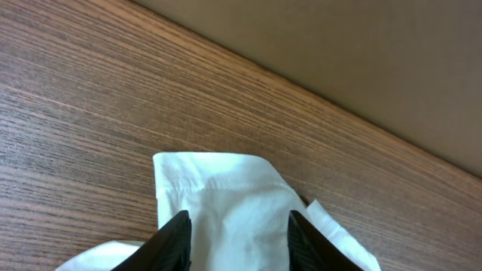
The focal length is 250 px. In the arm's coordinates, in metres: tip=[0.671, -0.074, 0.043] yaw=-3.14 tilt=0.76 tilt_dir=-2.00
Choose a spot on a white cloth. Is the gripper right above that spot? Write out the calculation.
White cloth: at (228, 187)
Where the gripper would land: (210, 212)
Error right in the picture ≈ 0.011 m
Error up in the picture ≈ 0.014 m
Picture right, in the arm's axes = (cos(yaw), sin(yaw)) = (cos(-3.14), sin(-3.14)) = (-1.000, -0.002)
Picture up, in the arm's axes = (-sin(yaw), cos(yaw)) = (0.002, -1.000)
Move = error right × picture right + error up × picture up = 0.011 × (-1.000, -0.002) + 0.014 × (0.002, -1.000) = (-0.011, -0.014) m
Target = tip + move = (0.671, -0.074) + (-0.011, -0.014) = (0.660, -0.088) m
Length of the move = √((-0.011)² + (-0.014)²) = 0.018 m
Lined up (within 0.02 m)? 0.018 < 0.02, so yes
